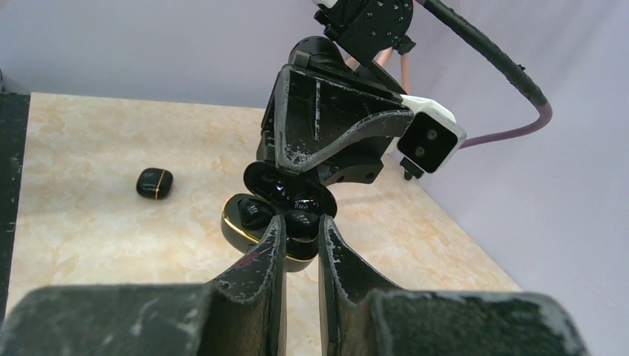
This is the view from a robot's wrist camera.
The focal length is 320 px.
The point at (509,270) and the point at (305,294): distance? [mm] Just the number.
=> 430
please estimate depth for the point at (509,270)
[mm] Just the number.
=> 605
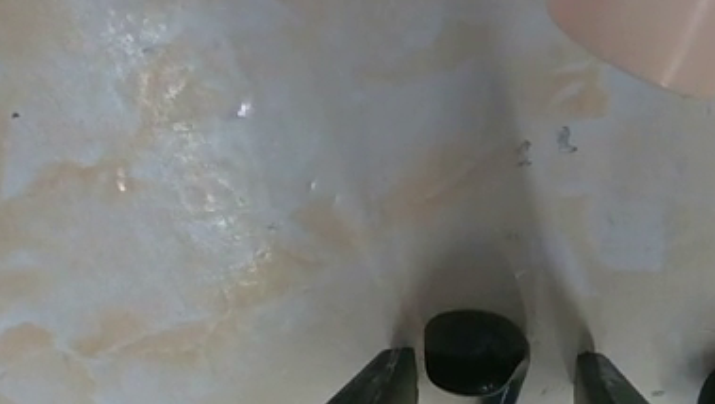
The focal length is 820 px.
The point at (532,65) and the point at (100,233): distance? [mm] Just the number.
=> 78
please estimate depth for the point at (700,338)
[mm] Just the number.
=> 138
